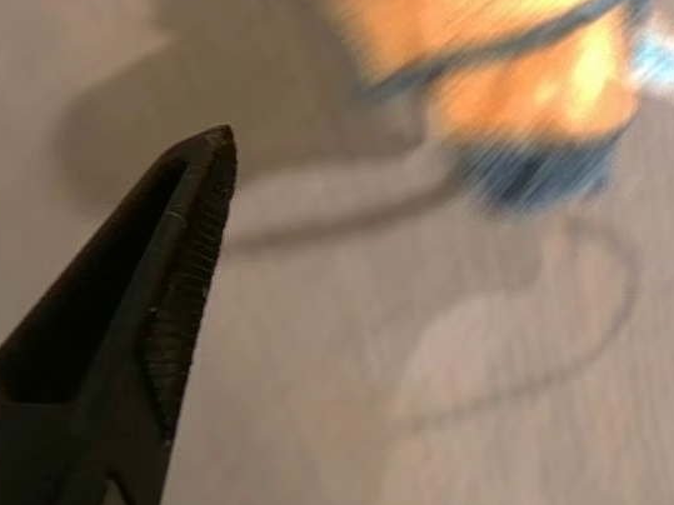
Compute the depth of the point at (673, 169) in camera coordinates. It's roughly 25.0 cm from the lens.
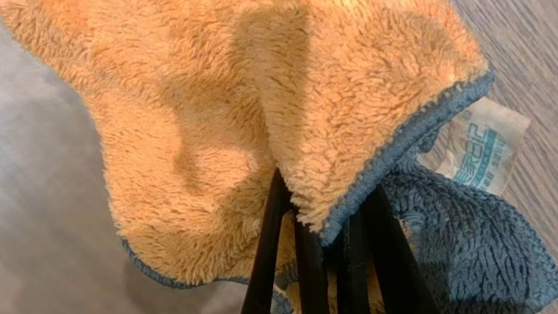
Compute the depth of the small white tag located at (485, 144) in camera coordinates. It's roughly 24.6 cm from the lens.
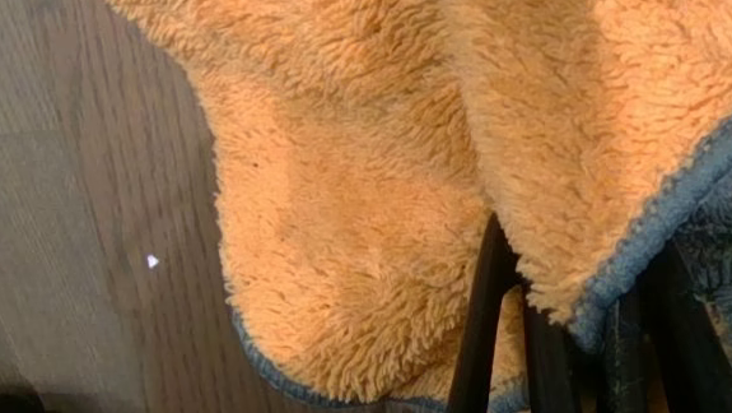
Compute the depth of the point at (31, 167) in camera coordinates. It's roughly 49.3 cm from the lens.
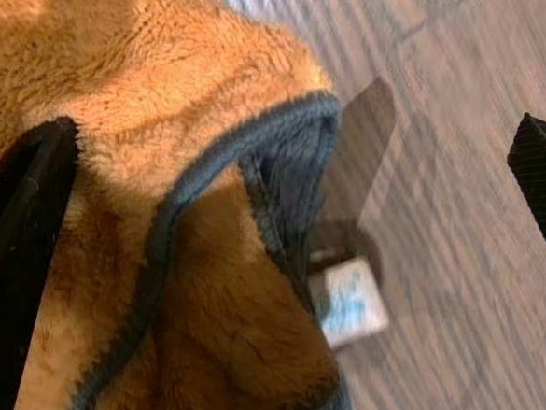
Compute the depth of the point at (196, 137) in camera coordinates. It's roughly 12.1 cm from the lens.
